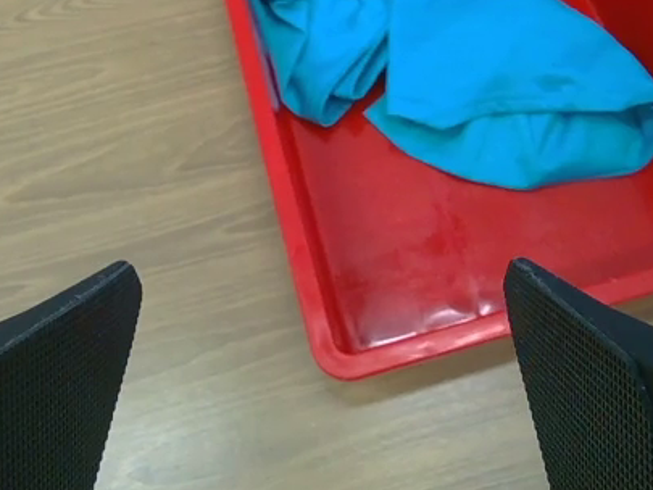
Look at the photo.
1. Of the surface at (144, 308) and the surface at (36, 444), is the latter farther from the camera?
No.
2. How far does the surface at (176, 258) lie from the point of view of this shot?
449 mm.
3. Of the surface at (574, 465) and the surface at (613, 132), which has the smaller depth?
The surface at (574, 465).
